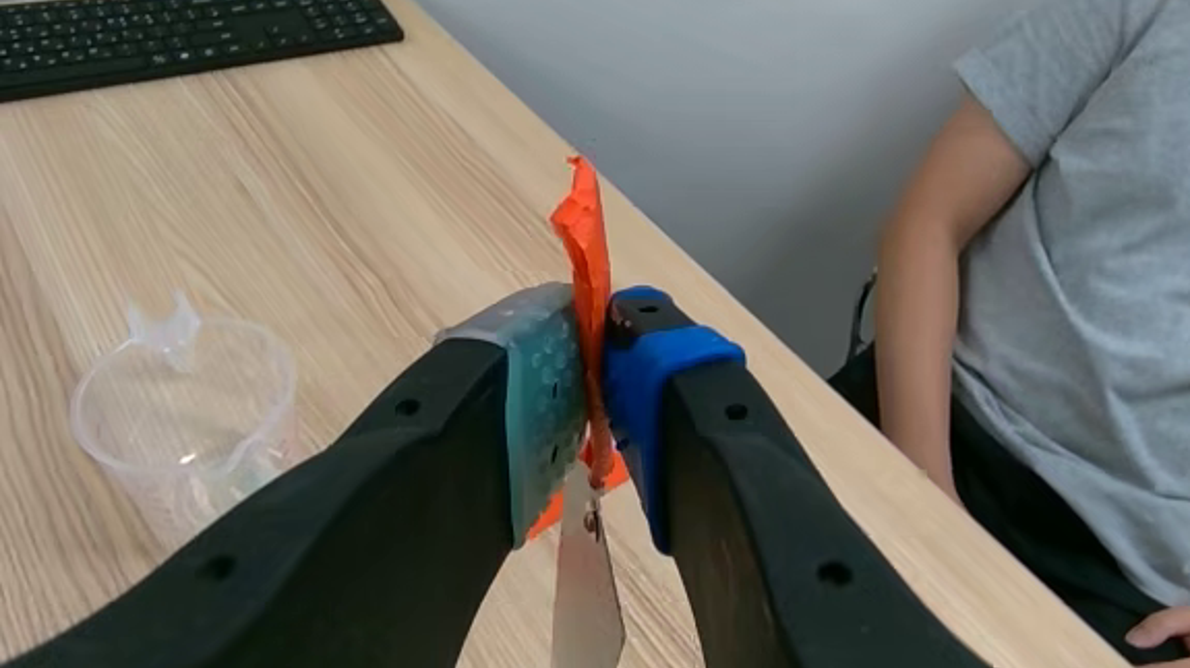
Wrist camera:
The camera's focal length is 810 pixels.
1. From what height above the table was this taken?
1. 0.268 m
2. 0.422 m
2
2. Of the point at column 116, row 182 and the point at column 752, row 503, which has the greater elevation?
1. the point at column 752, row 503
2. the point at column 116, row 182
1
